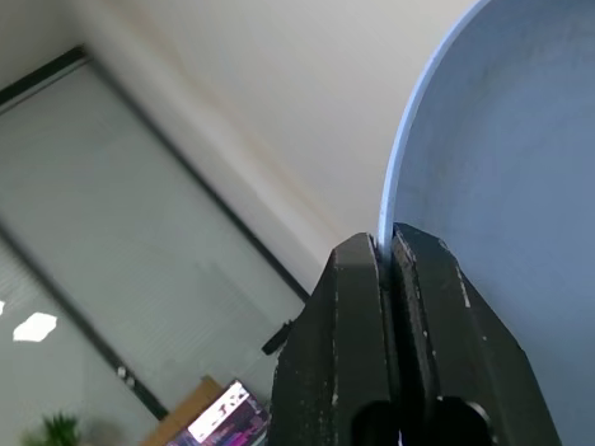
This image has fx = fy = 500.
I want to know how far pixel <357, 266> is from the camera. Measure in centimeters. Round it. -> About 8 cm
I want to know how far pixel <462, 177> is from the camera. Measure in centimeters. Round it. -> About 12 cm
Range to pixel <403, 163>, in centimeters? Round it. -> About 10 cm
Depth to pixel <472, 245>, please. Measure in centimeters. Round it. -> About 12 cm
